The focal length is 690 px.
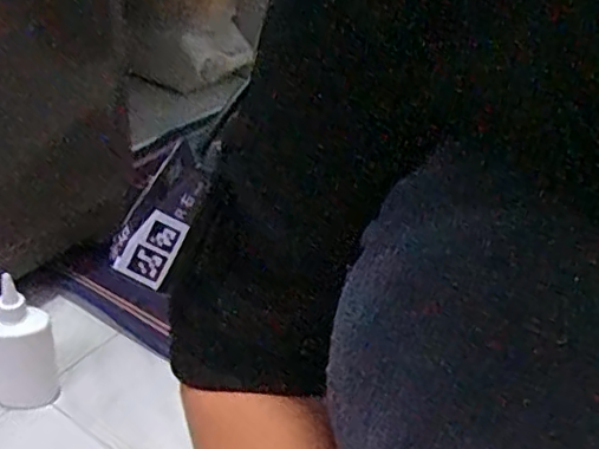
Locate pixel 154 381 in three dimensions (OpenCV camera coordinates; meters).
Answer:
(-0.169, 0.182, 0.803)

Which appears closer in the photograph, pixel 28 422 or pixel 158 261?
pixel 158 261

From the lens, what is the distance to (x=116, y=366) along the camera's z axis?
81.3cm

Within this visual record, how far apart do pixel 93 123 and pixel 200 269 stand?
611mm

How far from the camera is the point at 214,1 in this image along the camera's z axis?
1.47 metres

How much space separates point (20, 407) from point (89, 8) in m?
0.45

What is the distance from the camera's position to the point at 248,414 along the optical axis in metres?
0.33

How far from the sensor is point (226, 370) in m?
0.35

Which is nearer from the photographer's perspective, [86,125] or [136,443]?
[136,443]

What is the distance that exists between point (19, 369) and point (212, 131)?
1.929 feet

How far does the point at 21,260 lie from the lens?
2.840 ft

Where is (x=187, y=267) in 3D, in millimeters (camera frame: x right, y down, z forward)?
(-52, 20, 323)

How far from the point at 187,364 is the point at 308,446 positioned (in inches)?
2.98

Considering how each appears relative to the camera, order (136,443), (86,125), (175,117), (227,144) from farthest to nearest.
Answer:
1. (175,117)
2. (86,125)
3. (136,443)
4. (227,144)

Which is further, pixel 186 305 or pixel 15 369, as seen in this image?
pixel 15 369

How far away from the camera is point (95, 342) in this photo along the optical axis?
0.82 meters

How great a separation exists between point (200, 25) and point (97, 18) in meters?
0.65

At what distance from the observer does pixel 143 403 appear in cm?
78.0

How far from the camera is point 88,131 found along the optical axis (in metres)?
0.88

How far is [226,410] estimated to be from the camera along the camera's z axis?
337mm

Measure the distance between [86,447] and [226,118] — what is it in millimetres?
541

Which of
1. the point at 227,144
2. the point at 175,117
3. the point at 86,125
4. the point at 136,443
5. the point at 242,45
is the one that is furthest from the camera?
the point at 242,45

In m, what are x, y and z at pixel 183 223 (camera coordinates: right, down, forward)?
(-0.052, 0.000, 0.311)
